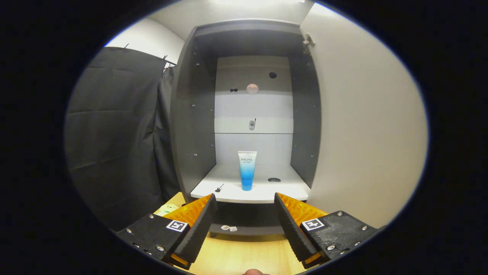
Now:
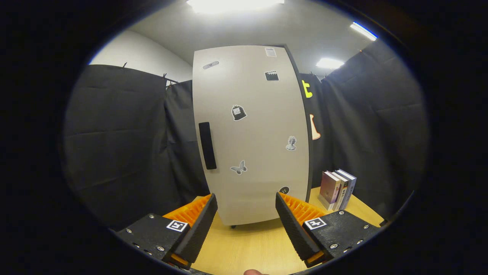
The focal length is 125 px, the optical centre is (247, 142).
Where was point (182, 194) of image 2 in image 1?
[163, 187]
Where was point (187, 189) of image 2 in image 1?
[169, 181]
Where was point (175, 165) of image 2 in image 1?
[159, 155]
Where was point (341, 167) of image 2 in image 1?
hidden
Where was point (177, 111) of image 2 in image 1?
[171, 93]
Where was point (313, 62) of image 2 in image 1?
hidden
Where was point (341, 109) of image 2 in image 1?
hidden
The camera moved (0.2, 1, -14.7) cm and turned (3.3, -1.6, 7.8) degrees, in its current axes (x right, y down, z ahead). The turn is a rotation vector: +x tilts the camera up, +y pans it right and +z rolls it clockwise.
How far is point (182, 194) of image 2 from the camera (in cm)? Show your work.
Same point in image 1: (163, 187)
Lens distortion: too large to triangulate
Estimated depth ≈ 86.5 cm
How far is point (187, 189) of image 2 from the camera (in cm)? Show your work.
Same point in image 1: (169, 181)
Lens distortion: too large to triangulate
Estimated depth ≈ 86.8 cm
